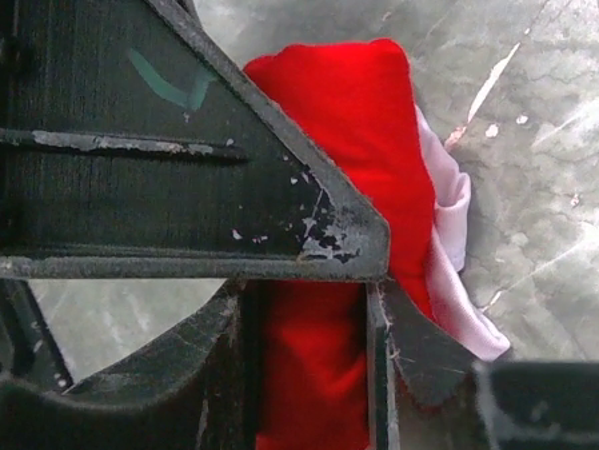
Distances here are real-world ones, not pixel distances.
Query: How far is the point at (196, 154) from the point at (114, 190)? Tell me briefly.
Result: They're about 1.7 centimetres apart.
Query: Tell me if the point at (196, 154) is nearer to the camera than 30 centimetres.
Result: Yes
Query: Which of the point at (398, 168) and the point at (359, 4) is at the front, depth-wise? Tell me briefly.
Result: the point at (398, 168)
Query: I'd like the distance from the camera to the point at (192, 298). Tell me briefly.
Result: Close to 23.3 centimetres.
